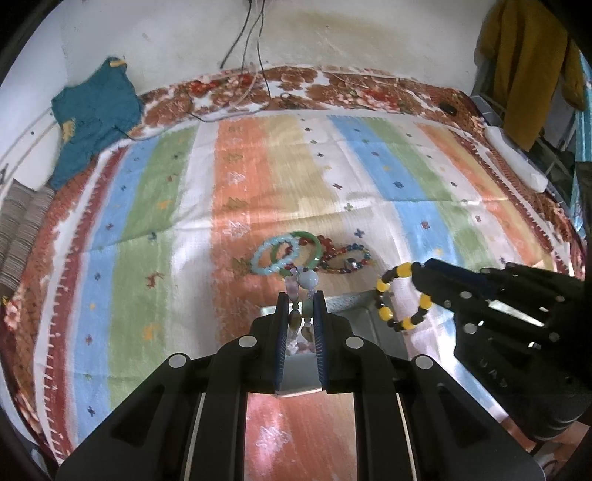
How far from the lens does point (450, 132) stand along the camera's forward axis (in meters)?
0.678

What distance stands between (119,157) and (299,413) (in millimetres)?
727

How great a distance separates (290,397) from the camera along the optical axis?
0.218 meters

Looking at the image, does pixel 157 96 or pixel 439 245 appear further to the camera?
pixel 157 96

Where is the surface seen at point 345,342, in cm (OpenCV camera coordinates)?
(1.6, 3.5, 7.5)

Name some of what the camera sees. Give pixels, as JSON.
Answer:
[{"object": "pale mixed-bead bracelet", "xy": [308, 281]}, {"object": "open metal tin", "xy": [355, 318]}]

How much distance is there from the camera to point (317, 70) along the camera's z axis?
733mm

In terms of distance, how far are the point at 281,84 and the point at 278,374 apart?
2.949ft

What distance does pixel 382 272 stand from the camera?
317 millimetres

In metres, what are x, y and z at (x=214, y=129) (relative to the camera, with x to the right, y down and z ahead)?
(-0.232, -0.309, 0.525)

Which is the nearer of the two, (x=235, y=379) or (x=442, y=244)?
(x=235, y=379)

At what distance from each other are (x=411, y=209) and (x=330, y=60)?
812mm

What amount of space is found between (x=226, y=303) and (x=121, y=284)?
0.187 m

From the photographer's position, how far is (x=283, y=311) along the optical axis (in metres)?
0.099

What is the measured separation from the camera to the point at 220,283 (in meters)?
0.293

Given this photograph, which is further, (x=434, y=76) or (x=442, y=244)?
(x=434, y=76)

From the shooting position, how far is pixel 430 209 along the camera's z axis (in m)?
0.405

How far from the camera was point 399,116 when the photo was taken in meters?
0.678
